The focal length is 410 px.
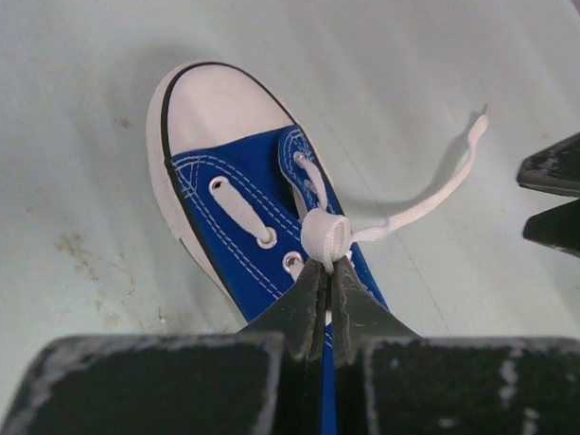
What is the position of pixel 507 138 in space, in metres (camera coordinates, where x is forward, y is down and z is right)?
(0.345, -0.071, 0.196)

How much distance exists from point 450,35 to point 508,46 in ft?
0.264

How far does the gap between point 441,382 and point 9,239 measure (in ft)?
0.705

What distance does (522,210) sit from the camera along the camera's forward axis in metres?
0.323

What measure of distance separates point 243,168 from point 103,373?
167 mm

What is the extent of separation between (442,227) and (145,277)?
199 millimetres

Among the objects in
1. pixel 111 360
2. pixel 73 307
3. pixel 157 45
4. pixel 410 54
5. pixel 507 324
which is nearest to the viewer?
pixel 111 360

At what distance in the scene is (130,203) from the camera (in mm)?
219

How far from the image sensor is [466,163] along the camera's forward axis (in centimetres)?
31.6

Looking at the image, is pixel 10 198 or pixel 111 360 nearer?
pixel 111 360

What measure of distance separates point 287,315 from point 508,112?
1.171 ft

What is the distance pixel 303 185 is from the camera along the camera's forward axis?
200 millimetres

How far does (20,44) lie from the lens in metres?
0.225

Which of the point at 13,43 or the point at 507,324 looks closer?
the point at 13,43

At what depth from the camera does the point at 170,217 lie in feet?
0.678

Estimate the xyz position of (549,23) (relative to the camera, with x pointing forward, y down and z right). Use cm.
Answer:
(43.7, -22.7, 30.1)

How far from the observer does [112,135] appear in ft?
0.744

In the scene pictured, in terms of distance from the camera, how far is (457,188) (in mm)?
304

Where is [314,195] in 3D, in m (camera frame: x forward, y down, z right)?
(0.202, -0.011, 0.013)

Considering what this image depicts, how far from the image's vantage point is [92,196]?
0.702ft

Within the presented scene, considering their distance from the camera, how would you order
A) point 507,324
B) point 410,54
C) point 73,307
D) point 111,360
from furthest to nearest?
1. point 410,54
2. point 507,324
3. point 73,307
4. point 111,360

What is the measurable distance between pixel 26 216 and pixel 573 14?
60.1 cm

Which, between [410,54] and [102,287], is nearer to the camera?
[102,287]
